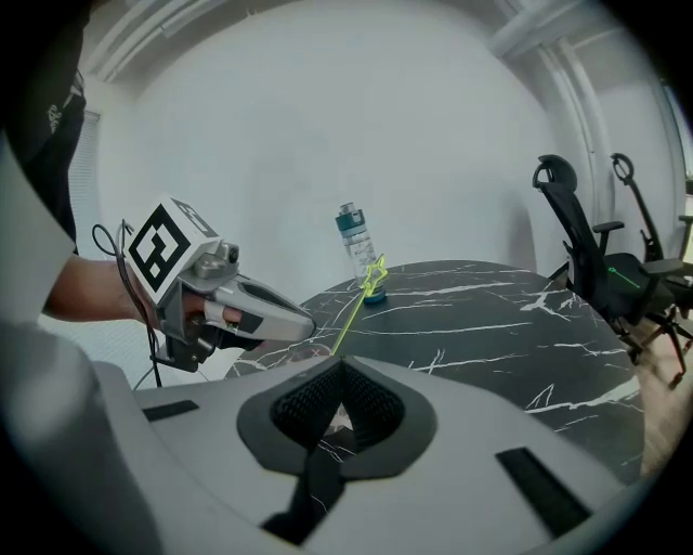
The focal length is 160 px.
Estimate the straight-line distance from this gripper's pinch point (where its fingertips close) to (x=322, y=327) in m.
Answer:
0.313

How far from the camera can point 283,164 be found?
23.22 inches

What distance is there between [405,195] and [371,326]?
0.613 meters

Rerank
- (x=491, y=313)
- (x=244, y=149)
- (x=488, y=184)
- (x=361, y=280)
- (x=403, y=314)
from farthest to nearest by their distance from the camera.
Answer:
(x=488, y=184)
(x=244, y=149)
(x=361, y=280)
(x=403, y=314)
(x=491, y=313)

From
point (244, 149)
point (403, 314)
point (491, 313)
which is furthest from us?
point (244, 149)

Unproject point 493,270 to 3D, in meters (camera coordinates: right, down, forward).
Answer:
(0.395, -0.014, 0.356)

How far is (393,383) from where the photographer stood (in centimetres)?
6.9

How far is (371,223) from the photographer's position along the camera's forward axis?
2.287 ft

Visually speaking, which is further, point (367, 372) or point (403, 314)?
point (403, 314)

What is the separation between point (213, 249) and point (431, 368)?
0.309m

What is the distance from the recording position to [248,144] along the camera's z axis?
21.40 inches

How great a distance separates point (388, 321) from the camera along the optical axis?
13.44 inches

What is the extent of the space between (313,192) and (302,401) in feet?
2.340

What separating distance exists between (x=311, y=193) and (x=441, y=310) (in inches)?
24.94

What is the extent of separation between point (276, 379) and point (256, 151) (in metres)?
0.851

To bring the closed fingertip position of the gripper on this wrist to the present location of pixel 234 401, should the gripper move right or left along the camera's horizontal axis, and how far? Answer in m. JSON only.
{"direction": "left", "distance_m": 0.037}

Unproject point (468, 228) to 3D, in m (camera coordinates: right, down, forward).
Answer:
(0.643, -0.253, 0.736)

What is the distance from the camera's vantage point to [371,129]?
577mm

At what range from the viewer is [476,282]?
0.343 meters

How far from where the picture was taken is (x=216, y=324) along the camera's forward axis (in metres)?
0.122

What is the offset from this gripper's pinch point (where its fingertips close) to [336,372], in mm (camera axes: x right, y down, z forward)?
(0, 7, -14)

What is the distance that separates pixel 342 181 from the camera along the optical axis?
0.637 meters

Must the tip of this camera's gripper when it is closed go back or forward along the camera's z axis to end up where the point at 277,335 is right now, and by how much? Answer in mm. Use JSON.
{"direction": "forward", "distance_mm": 38}

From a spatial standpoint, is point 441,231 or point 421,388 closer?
point 421,388

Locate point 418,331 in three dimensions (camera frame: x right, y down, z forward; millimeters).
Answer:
(133, 103, 282)

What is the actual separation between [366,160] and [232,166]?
1.967 ft

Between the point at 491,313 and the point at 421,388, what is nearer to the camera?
the point at 421,388
